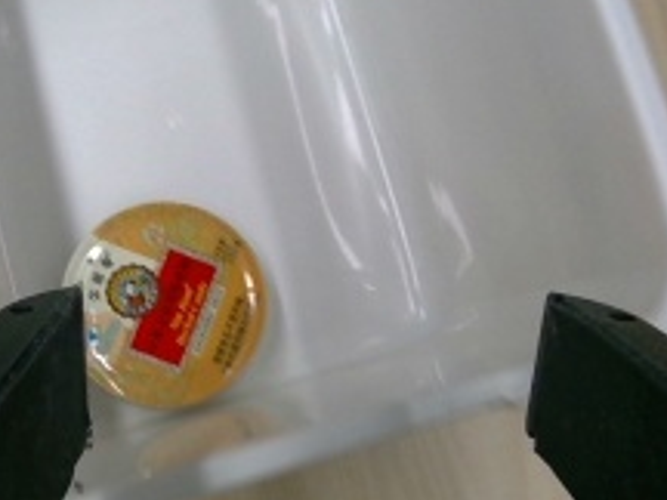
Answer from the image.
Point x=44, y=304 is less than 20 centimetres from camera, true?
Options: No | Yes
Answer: Yes
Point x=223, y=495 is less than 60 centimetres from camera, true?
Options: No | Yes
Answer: Yes
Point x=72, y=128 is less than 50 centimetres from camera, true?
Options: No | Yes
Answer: Yes
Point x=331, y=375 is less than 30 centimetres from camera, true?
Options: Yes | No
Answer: Yes
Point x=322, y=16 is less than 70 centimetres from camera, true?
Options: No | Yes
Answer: Yes
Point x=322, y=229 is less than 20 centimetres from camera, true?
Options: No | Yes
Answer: No
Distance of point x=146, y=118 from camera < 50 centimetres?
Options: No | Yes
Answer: Yes
